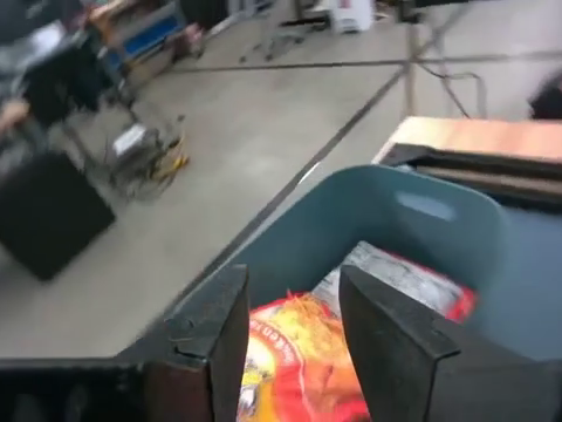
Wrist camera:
The camera's distance to the orange noodle packet at (295,353) comes out to 27 centimetres.
Going straight from the spot at pixel (259,191) to the orange noodle packet at (295,353) covers 193 centimetres.
Of the pair the spot at pixel (319,103) and the spot at pixel (105,113), the one farther out is the spot at pixel (105,113).
With the spot at pixel (411,265) set to zero depth, the spot at pixel (259,191) sits at 179 centimetres.
